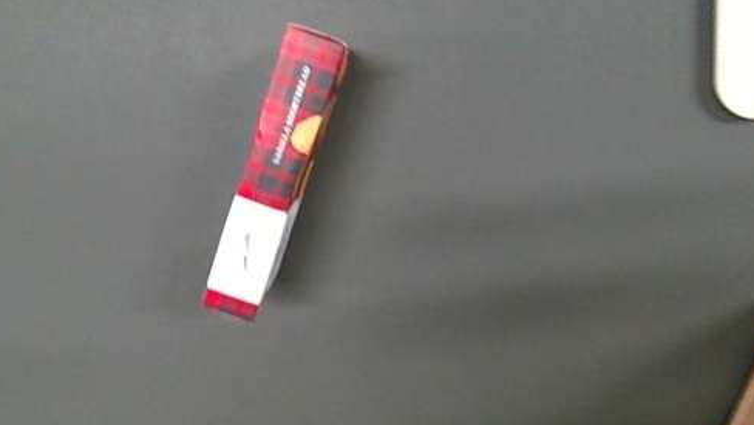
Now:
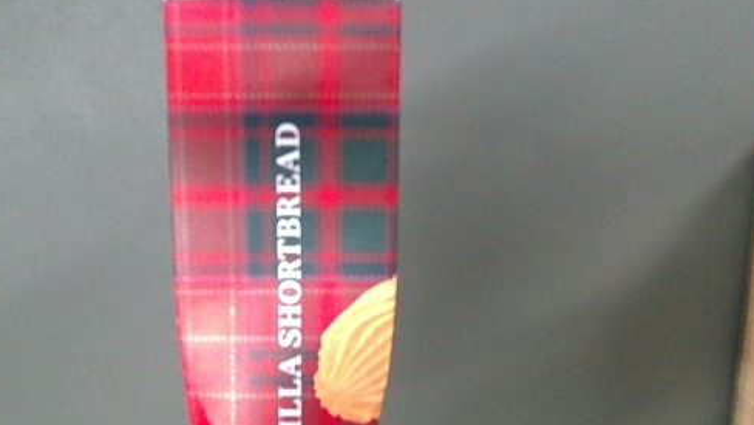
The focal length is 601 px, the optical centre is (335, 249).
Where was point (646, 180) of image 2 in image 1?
[663, 286]
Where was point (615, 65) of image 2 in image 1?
[669, 175]
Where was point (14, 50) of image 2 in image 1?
out of view
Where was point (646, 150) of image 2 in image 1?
[672, 260]
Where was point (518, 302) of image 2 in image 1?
[509, 352]
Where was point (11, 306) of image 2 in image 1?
[80, 197]
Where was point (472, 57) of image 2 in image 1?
[543, 124]
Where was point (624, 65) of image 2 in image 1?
[678, 178]
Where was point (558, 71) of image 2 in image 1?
[616, 162]
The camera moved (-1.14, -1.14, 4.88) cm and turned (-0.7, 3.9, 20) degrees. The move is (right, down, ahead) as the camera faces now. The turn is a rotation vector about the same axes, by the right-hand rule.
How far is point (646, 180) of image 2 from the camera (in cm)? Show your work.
In image 1: (663, 286)
Lens distortion: small
Corrected for the turn = (663, 286) rotated by (0.7, -3.9, -20) degrees = (605, 174)
Parallax in x = 605 − 646 = -41 px
Pixels from centre = 605 − 335 = 270 px
Depth = (focal length × move right − pixels from centre × move ahead) ÷ parallax = (601 × (-1.14) − 270 × 4.88) ÷ (-41) = (-685.14 − 1317.6) ÷ (-41) = -2002.74 ÷ (-41) = 48.8 cm
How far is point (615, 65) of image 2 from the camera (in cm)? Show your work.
In image 1: (669, 175)
Lens distortion: small
Corrected for the turn = (669, 175) rotated by (0.7, -3.9, -20) degrees = (574, 71)
Parallax in x = 574 − 615 = -41 px
Pixels from centre = 574 − 335 = 239 px
Depth = (focal length × move right − pixels from centre × move ahead) ÷ parallax = (601 × (-1.14) − 239 × 4.88) ÷ (-41) = (-685.14 − 1166.32) ÷ (-41) = -1851.46 ÷ (-41) = 45.2 cm
